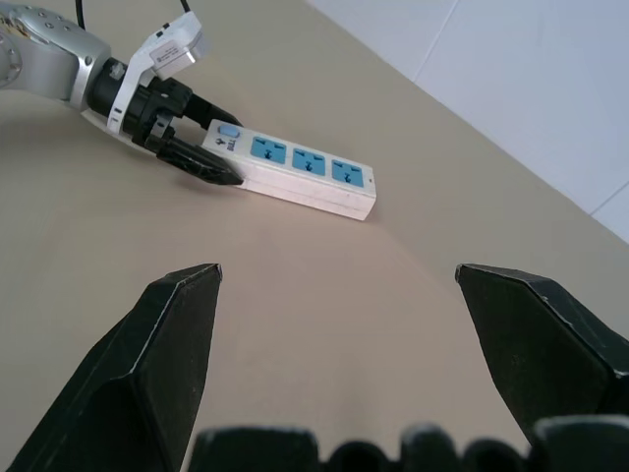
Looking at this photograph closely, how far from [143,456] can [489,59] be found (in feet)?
2.292

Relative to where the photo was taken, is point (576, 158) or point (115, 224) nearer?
point (115, 224)

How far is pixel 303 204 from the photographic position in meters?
0.389

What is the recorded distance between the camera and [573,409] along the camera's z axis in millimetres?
64

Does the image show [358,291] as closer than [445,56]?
Yes

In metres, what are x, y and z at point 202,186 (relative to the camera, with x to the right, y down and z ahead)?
(-0.101, -0.047, 0.368)

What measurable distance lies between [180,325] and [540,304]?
67mm

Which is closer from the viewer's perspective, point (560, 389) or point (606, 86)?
point (560, 389)

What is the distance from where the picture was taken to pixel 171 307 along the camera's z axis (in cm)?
7.0

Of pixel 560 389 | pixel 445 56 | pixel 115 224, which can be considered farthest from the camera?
pixel 445 56

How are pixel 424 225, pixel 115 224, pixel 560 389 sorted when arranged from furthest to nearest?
pixel 424 225
pixel 115 224
pixel 560 389

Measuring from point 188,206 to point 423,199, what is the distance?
0.960 ft

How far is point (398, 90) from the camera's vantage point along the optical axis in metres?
0.727

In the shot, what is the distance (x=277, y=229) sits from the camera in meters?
0.365

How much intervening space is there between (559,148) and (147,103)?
574mm

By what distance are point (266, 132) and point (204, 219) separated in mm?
175

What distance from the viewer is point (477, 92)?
0.633m

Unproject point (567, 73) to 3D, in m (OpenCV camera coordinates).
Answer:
(0.366, -0.230, 0.542)

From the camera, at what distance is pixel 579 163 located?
0.567 meters

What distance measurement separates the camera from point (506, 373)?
0.082 m

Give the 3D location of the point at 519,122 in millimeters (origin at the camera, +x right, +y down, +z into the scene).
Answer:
(330, -177, 603)

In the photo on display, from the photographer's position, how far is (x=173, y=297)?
72mm

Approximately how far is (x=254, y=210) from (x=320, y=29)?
0.604 metres
